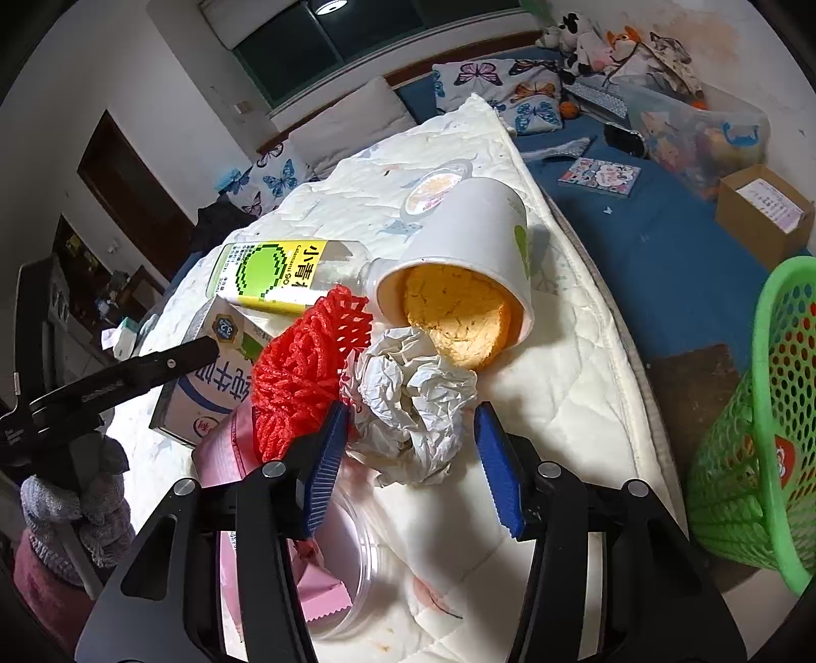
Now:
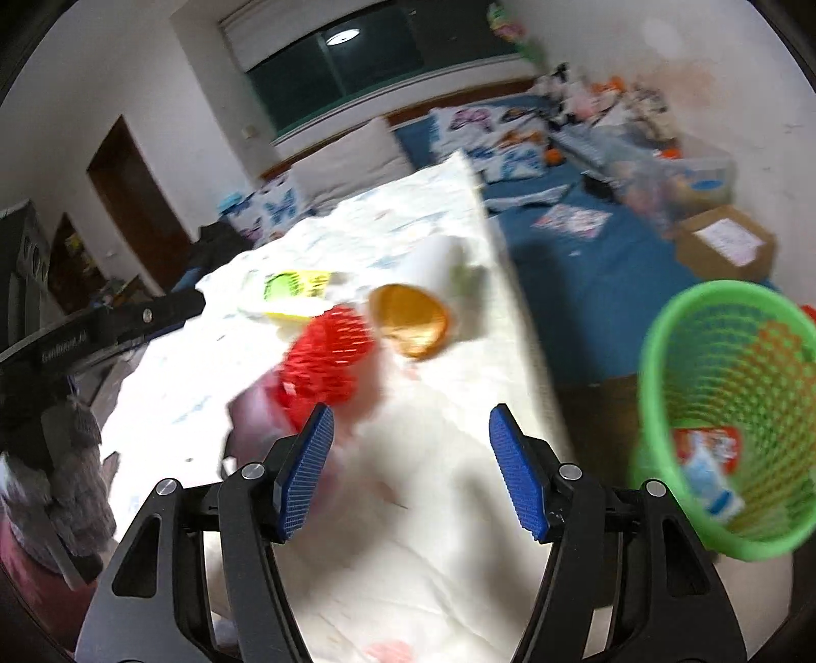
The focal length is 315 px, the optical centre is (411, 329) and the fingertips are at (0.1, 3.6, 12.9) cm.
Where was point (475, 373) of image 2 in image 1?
[564, 401]
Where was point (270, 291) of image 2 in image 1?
[247, 270]
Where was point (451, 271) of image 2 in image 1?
[506, 235]
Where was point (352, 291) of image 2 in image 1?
[360, 268]
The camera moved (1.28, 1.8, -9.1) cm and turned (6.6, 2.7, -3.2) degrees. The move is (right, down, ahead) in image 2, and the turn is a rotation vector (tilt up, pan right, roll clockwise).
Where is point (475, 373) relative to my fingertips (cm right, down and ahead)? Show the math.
Same point in image 1: (564, 401)
Lens distortion: noticeable, but triangulation still works here
Without the rotation = (564, 401) rotated by (-6.6, -2.7, 3.2) degrees = (546, 447)
Shift in y = 447 - 373 = 74 px
Pixels from centre = 447 - 329 = 118 px
Depth = (focal length * move down - pixels from centre * move ahead) / shift = (315 * 1.8 - 118 * (-9.1)) / 74 = (567 - (-1073.8)) / 74 = 1640.8 / 74 = 22.2 cm
Right of the camera = (x - centre x) * depth / focal length = (475 - 411) * 22.2 / 315 = 4.5 cm
Down from the camera = (y - centre y) * depth / focal length = (373 - 329) * 22.2 / 315 = 3.1 cm
From the fingertips = (right, down, depth) - fingertips = (4.5, 3.1, 22.2) - (0.1, 3.6, 12.9) = (4.4, -0.5, 9.3) cm
Between the fingers? no
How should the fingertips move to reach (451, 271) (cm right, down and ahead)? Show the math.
Same point in image 1: (506, 235)
Lens distortion: too large to triangulate
Depth ≈ 23.8 cm
Right of the camera = (x - centre x) * depth / focal length = (451 - 411) * 23.8 / 315 = 3.0 cm
Down from the camera = (y - centre y) * depth / focal length = (271 - 329) * 23.8 / 315 = -4.4 cm
From the fingertips = (right, down, depth) - fingertips = (3.0, -4.4, 23.8) - (0.1, 3.6, 12.9) = (2.9, -8.0, 10.9) cm
Between the fingers? no
